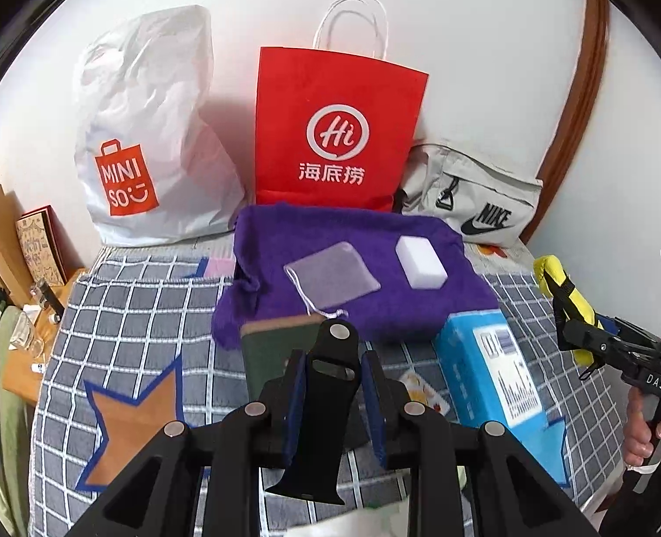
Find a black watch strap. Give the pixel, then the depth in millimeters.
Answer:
(322, 406), 99 millimeters

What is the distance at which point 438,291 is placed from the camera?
36.3 cm

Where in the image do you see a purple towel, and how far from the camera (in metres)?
[294, 236], 0.394 metres

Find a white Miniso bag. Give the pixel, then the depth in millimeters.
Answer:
(154, 140), 219 millimeters

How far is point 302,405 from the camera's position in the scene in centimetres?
9.5

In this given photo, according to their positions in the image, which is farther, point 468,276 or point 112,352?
point 468,276

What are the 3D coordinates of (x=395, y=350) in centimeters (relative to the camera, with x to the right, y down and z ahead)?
(7.4, 9.3, 29.0)

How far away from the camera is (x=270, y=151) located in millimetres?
351

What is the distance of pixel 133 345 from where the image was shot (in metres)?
0.23

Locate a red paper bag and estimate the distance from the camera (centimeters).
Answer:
[337,131], 33.7 centimeters

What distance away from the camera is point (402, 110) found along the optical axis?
321 mm

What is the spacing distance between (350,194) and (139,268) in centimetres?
33.4

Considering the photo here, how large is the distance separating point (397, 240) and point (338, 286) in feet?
0.51

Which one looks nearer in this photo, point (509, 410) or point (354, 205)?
point (509, 410)

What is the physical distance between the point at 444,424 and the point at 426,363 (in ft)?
0.80

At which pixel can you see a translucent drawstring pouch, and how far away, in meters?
(331, 279), 0.339 meters

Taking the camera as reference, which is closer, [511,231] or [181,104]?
[181,104]

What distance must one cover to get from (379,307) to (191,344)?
0.22 meters

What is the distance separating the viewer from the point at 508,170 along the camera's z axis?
17.15 inches

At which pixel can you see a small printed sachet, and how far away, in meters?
(425, 395), 0.245 meters

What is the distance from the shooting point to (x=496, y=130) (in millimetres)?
468

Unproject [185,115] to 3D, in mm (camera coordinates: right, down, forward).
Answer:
(-155, -169, 224)

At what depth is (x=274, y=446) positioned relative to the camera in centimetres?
6.0
